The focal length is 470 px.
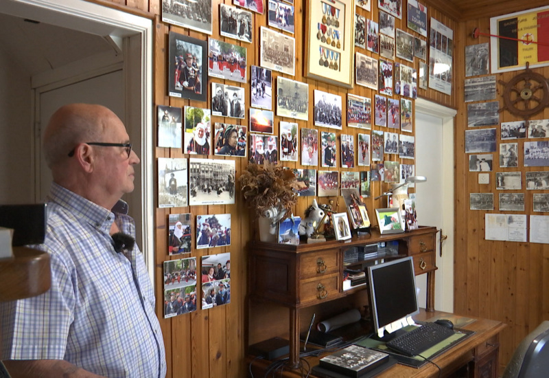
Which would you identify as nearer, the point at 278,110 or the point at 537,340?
the point at 537,340

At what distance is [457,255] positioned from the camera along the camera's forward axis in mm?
4301

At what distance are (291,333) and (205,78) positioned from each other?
1.20 m

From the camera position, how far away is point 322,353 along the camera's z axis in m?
2.29

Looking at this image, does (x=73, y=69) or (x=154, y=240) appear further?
(x=73, y=69)

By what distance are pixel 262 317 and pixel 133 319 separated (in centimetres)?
116

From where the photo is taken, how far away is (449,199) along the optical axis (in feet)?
14.1

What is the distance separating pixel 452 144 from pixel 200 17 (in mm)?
2986

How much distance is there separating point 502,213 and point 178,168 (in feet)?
10.3

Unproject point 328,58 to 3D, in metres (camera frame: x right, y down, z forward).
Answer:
(0.31, -0.75, 2.71)

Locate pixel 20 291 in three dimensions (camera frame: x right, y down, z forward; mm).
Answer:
(-172, 69, 319)

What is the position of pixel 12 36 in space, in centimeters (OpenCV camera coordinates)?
(-134, -77, 240)

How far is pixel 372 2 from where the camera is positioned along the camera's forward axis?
3162mm

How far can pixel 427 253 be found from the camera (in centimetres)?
307

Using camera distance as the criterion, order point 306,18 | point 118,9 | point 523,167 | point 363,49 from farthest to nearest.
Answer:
point 523,167 → point 363,49 → point 306,18 → point 118,9

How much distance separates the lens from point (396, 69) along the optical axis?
3389 millimetres

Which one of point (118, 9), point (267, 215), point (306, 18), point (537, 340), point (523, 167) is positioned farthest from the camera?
point (523, 167)

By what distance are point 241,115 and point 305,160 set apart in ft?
1.74

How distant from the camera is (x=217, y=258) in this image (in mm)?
2137

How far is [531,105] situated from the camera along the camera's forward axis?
3.90m

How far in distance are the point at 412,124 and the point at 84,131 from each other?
2741 millimetres

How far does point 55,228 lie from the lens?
48.2 inches

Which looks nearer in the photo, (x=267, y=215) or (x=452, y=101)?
(x=267, y=215)
